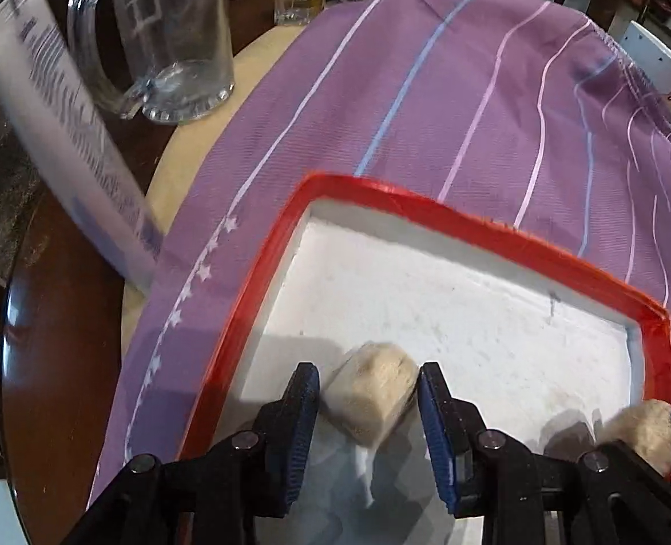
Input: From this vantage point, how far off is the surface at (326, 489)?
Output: ~4.3 inches
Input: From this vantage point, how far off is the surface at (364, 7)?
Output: ~6.2 inches
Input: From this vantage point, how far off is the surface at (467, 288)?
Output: ~5.8 inches
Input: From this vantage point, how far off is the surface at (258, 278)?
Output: ~5.0 inches
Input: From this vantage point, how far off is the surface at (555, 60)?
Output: ~8.1 inches
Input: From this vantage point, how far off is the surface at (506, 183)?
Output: ~6.2 inches
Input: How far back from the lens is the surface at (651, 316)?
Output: ~5.0 inches
